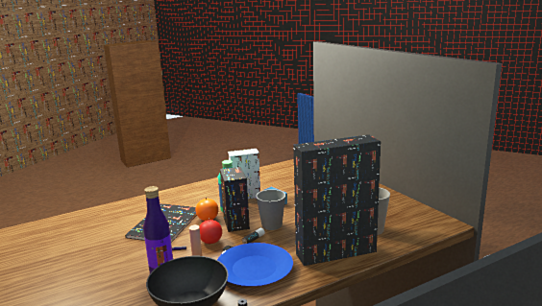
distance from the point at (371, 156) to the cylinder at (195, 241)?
About 48.2 cm

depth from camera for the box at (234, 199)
About 131.0 cm

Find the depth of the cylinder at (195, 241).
About 118.8 cm

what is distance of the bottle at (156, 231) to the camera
About 107.0 cm

